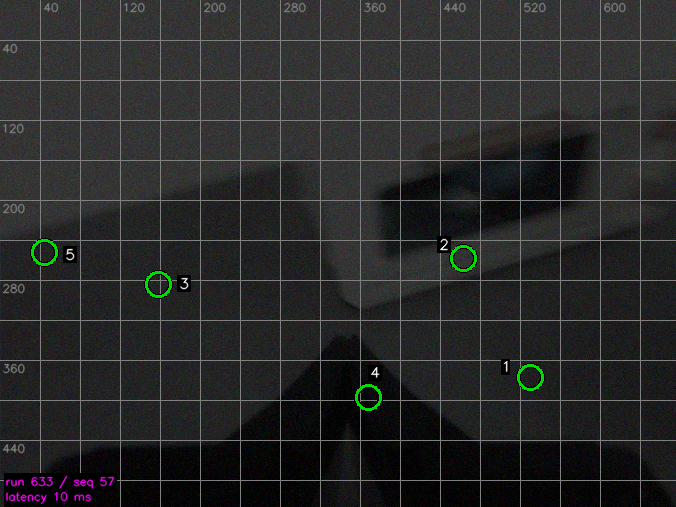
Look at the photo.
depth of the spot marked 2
Depth: 49.3 cm.

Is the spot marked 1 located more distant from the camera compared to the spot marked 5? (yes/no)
No

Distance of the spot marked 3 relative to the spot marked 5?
Just about 20.7 cm.

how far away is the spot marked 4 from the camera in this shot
Roughly 9.4 cm from the viewpoint.

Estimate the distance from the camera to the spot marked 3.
Its depth is about 58.8 cm.

